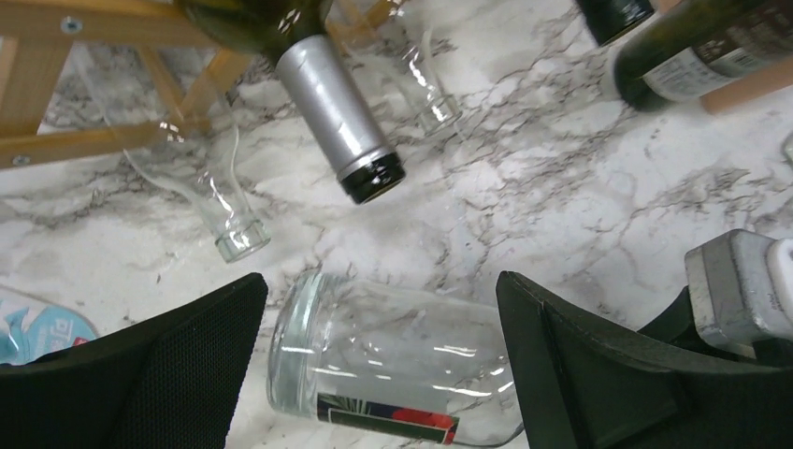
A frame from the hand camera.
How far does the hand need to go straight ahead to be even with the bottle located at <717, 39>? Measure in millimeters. The bottle located at <717, 39> is 190 mm ahead.
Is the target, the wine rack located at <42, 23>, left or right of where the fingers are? Left, as far as I can tell.
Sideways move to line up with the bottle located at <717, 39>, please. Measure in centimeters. Looks like 22.4 cm right.
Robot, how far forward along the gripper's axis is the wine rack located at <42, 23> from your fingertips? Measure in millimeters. Looks like 74 mm.
